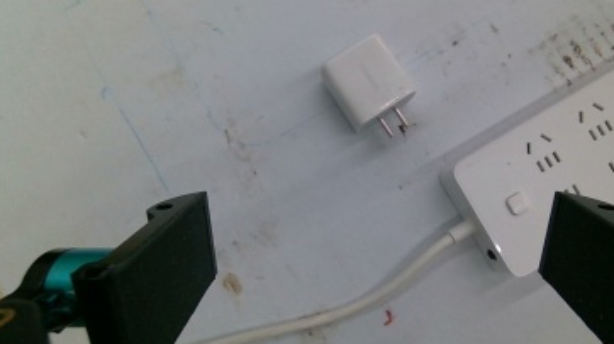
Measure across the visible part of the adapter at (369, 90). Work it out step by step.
Physical size: about 4.9 cm
Endpoints: (341, 110), (403, 69)
Size in pixels = sqrt((403 - 341)^2 + (110 - 69)^2) = 74 px
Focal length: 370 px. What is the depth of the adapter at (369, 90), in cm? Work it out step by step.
Distance from the camera = focal length * physical size / size in pixels = 370 * 4.9 / 74 = 24.5 cm
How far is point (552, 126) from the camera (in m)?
0.24
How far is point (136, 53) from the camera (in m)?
0.26
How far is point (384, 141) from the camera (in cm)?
26.6
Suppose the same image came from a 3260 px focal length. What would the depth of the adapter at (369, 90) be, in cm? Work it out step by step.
Distance from the camera = focal length * physical size / size in pixels = 3260 * 4.9 / 74 = 215.9 cm
